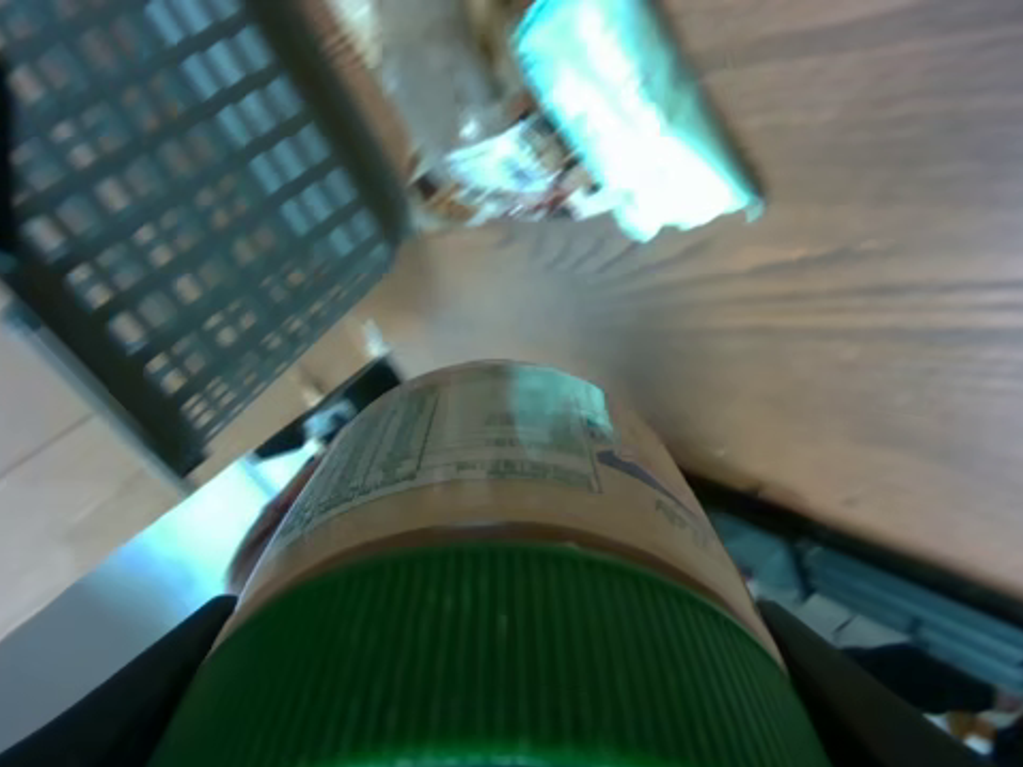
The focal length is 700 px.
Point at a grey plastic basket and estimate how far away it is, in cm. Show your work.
Location: (208, 199)
Endpoints: (0, 272), (332, 79)
Size in the image = √((332 - 0)² + (272 - 79)²) = 384 px
Actual size ≈ 25.7 cm
Distance from the camera = focal length · actual size / size in the image = 700 · 25.7 / 384 = 46.8 cm
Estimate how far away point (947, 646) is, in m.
0.383
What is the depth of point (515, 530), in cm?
7.1
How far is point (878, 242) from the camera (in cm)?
27.5
